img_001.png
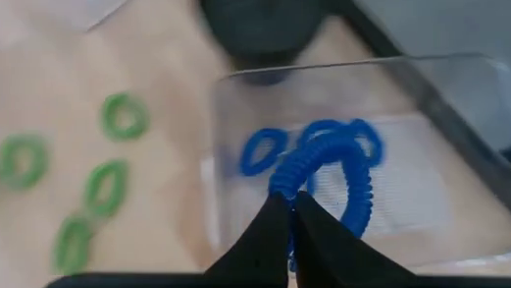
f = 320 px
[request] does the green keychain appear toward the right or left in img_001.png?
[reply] left
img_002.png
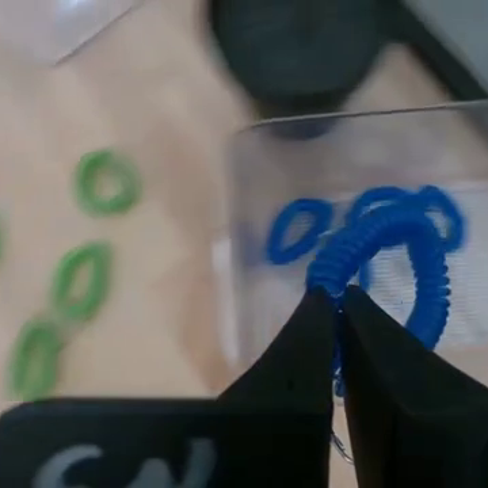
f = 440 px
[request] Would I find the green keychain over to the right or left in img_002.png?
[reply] left
